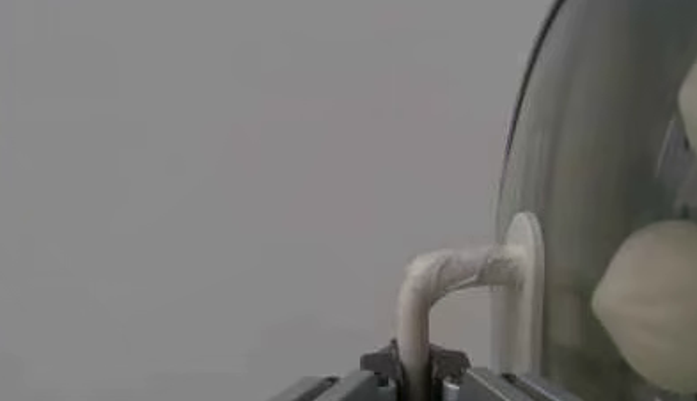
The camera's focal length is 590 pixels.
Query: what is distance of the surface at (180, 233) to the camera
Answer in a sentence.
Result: The surface at (180, 233) has a depth from the camera of 49.3 cm.
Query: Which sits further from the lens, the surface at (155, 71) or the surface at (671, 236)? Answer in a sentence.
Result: Of the surface at (671, 236) and the surface at (155, 71), the one with the larger depth is the surface at (155, 71).
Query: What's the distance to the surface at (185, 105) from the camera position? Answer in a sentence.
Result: The surface at (185, 105) has a depth from the camera of 49.8 cm.
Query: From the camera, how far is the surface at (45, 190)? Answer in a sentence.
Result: Seen from the camera, the surface at (45, 190) lies at a depth of 49.1 cm.
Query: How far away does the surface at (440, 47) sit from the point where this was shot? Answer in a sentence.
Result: The depth at the surface at (440, 47) is 50.6 cm.
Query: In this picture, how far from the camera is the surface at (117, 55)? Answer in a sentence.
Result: The surface at (117, 55) appears at a camera distance of 49.8 cm.
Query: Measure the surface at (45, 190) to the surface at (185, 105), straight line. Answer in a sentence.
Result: The actual distance between the surface at (45, 190) and the surface at (185, 105) is close to 13.4 cm.
